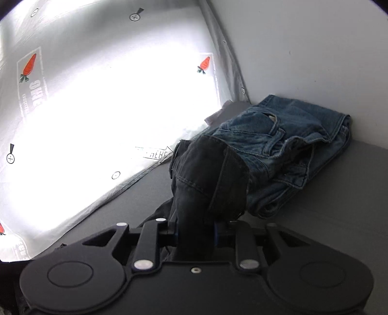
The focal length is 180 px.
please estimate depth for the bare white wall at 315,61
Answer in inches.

10.8 inches, roughly.

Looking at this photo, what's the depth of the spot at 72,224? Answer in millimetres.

Depth: 413 millimetres.

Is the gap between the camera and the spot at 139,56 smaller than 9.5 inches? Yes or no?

no

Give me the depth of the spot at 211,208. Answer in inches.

Looks like 4.1 inches.

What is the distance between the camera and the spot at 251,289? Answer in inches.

Its depth is about 1.7 inches.

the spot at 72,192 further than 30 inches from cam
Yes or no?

no

